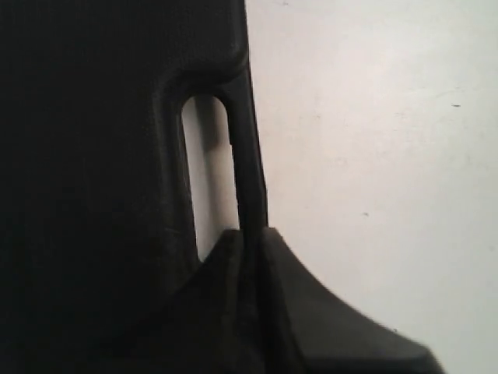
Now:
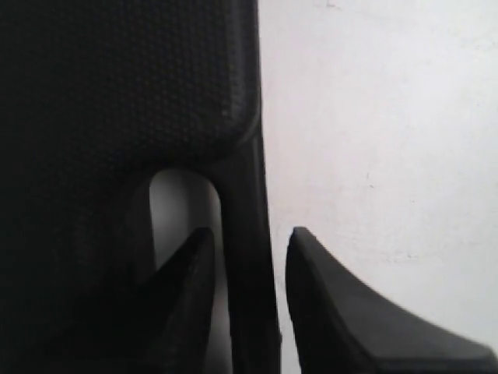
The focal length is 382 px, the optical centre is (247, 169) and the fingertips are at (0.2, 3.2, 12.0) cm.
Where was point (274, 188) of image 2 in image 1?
[259, 114]
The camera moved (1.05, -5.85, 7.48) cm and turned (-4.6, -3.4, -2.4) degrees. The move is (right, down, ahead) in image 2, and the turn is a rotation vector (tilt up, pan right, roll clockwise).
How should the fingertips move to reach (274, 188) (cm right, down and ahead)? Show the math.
Same point in image 1: (259, 114)
Lens distortion: small
Without the rotation = (259, 114) rotated by (4.6, 3.4, 2.4) degrees = (285, 83)
Shift in y = 83 − 188 = -105 px
Pixels from centre = 83 − 169 = -86 px
Depth = (focal length × move down − pixels from centre × move ahead) ÷ shift = (382 × (-5.85) − (-86) × 7.48) ÷ (-105) = (-2234.7 − (-643.28)) ÷ (-105) = -1591.42 ÷ (-105) = 15.2 cm
Right of the camera = (x − centre x) × depth ÷ focal length = (274 − 247) × 15.2 ÷ 382 = 1.1 cm
Down from the camera = (y − centre y) × depth ÷ focal length = (188 − 169) × 15.2 ÷ 382 = 0.8 cm
From the fingertips = (right, down, depth) − fingertips = (1.1, 0.8, 15.2) − (0.2, 3.2, 12.0) = (0.9, -2.4, 3.2) cm
Between the fingers? no
